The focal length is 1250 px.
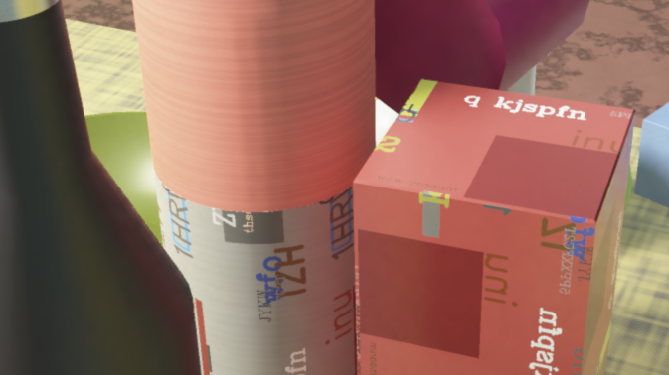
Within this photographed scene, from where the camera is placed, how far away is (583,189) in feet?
1.275

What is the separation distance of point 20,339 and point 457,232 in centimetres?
14.3

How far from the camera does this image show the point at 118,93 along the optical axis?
34.21 inches

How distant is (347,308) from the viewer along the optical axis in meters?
0.493

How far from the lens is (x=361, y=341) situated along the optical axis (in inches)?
17.02

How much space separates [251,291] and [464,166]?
0.367 ft

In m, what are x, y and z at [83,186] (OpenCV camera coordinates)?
(-0.065, 0.000, 0.322)

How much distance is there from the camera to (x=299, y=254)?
46.7 centimetres

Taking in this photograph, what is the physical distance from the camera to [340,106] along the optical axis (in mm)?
444

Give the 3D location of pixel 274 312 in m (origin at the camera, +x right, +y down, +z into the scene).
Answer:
(-0.023, 0.048, 0.478)

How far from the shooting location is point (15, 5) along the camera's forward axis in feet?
0.950

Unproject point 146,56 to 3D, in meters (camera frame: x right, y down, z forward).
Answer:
(-0.067, -0.047, 0.445)

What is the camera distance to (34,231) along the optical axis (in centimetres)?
31.6

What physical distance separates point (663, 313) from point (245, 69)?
0.317 m

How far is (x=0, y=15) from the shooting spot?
0.290 meters
